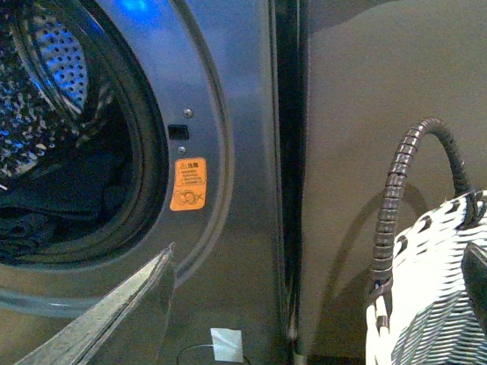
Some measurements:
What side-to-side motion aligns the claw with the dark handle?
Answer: Right: 0.090 meters.
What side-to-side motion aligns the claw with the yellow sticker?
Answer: Left: 0.098 meters.
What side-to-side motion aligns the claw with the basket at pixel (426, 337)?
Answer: Right: 0.152 meters.
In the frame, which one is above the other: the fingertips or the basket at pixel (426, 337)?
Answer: The fingertips.
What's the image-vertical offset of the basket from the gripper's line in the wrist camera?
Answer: Down: 0.277 meters.
